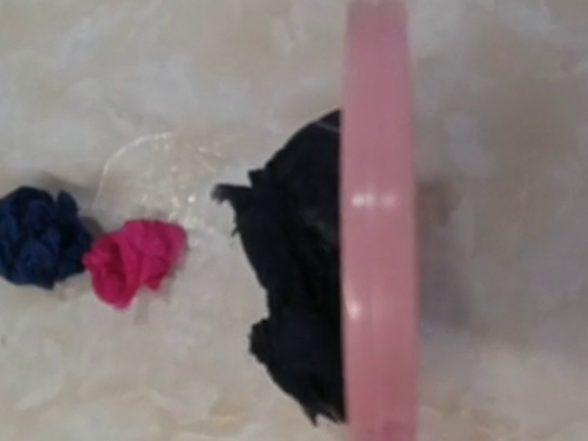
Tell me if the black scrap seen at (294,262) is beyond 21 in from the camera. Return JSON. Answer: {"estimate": false}
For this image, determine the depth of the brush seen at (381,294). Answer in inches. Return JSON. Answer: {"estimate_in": 4.6}
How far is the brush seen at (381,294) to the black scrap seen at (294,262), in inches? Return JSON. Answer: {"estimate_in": 4.1}
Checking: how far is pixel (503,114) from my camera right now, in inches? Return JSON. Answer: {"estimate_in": 12.0}
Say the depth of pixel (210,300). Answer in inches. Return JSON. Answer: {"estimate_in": 11.7}
